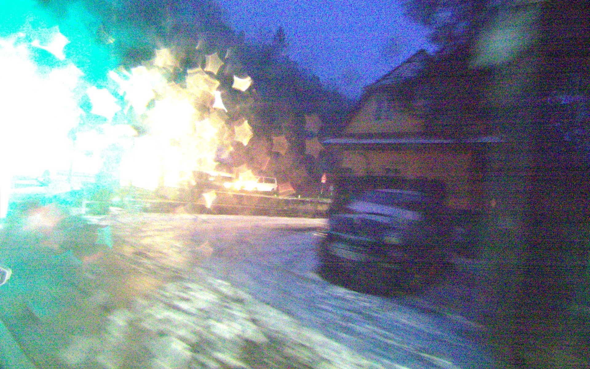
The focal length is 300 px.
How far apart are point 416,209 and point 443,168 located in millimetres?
7059

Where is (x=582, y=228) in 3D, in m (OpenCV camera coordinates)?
(2.26, 0.27, 2.40)

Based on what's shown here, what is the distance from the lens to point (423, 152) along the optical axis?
1188 cm

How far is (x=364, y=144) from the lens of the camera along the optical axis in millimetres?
12740

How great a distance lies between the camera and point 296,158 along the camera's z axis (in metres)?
56.3

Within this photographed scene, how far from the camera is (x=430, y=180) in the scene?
1166 cm

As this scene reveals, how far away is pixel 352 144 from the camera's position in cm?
1317

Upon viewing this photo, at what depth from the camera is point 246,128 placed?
55255mm

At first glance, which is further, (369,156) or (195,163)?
(195,163)

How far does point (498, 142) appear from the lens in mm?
9992

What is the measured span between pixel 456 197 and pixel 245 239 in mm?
7822

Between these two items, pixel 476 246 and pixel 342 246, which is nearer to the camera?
pixel 342 246

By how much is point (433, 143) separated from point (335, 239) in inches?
313

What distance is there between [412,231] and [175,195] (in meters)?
17.4

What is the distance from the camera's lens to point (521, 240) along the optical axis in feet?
25.4

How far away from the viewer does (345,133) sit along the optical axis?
14.1m

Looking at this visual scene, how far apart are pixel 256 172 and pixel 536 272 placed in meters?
53.4

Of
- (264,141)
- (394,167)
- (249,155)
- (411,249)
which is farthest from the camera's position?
(249,155)

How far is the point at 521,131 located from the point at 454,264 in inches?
239

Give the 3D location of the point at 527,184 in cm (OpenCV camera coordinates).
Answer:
(737, -26, 968)

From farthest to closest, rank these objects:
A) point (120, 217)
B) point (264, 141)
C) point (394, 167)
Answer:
point (264, 141), point (394, 167), point (120, 217)

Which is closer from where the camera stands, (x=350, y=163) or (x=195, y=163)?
(x=350, y=163)

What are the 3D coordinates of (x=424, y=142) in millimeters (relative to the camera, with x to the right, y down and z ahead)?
(4825, -1826, 11423)
